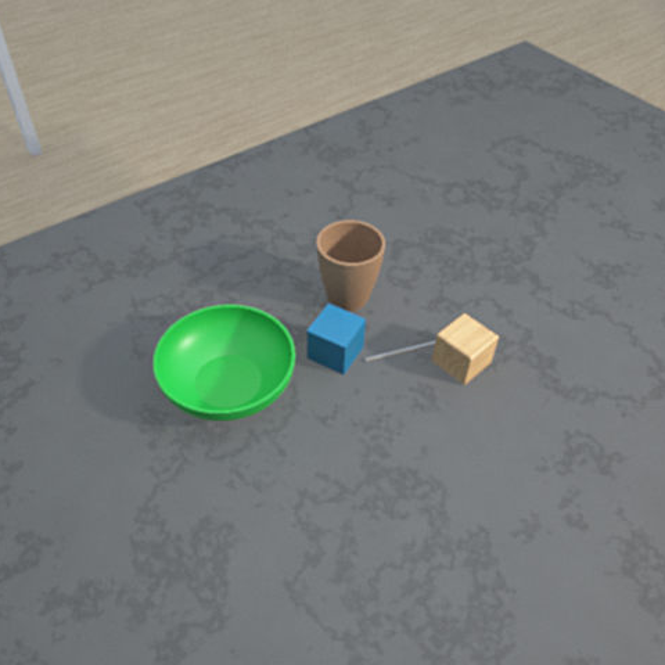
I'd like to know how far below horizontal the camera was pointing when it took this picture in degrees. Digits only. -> 48
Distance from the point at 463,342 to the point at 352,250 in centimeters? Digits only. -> 14.5
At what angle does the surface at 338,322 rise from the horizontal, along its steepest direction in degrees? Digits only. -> 0
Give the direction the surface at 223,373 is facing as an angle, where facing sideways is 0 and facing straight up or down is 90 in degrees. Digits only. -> 90
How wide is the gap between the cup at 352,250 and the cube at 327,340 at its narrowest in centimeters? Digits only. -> 2.1
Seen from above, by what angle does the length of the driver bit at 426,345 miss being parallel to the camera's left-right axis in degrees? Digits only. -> 19
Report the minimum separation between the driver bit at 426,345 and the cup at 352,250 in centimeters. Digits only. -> 5.7
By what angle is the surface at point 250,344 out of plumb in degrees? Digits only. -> 57
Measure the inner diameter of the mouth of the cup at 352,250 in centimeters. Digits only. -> 5.6
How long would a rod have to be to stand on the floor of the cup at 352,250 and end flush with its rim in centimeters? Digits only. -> 6.8
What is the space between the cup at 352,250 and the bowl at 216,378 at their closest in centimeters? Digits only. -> 6.3
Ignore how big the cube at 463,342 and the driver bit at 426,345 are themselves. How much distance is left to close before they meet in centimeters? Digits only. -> 0.4
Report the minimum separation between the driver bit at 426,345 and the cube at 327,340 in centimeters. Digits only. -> 0.8
